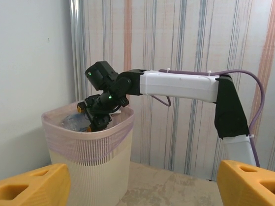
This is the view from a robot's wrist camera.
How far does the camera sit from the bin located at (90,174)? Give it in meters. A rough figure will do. 0.52 meters
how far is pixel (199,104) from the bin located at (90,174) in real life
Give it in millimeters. 487 millimeters
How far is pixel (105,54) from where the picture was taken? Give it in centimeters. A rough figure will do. 87 centimeters
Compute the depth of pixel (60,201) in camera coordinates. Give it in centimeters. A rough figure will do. 9 centimeters
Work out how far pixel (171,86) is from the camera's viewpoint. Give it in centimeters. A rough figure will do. 43 centimeters
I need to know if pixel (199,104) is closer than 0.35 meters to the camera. no
